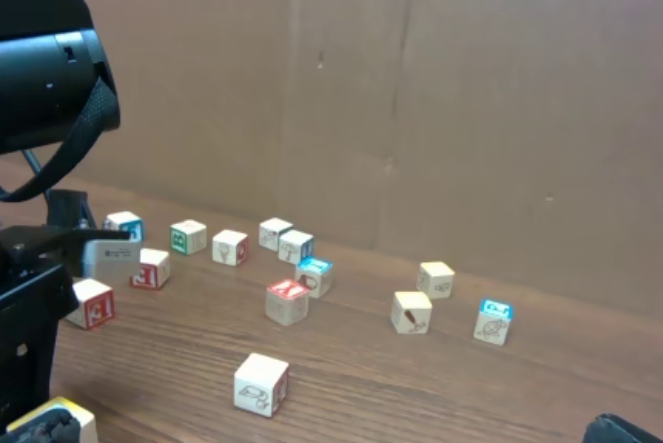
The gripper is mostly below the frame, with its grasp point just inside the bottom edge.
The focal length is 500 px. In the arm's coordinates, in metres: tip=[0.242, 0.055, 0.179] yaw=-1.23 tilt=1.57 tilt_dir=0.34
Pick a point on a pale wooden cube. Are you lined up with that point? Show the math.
Pale wooden cube: pixel (264, 372)
Where the gripper would land, going straight down: below the image
Gap right in the image ≈ -0.039 m
Gap up in the image ≈ 0.219 m
Image right, in the arm's axes = (cos(yaw), sin(yaw)) = (cos(-1.23), sin(-1.23)) = (0.334, -0.942)
Image up, in the arm's axes = (-sin(yaw), cos(yaw)) = (0.942, 0.334)
Move = gap right * image right + gap up * image up = -0.039 * (0.334, -0.942) + 0.219 * (0.942, 0.334) = (0.193, 0.110) m
New position = tip + move = (0.242, 0.055) + (0.193, 0.110) = (0.435, 0.165) m
Distance to move = sqrt(0.193^2 + 0.110^2) = 0.222 m
Lined up (within 0.02 m)? 0.222 >= 0.02, so no
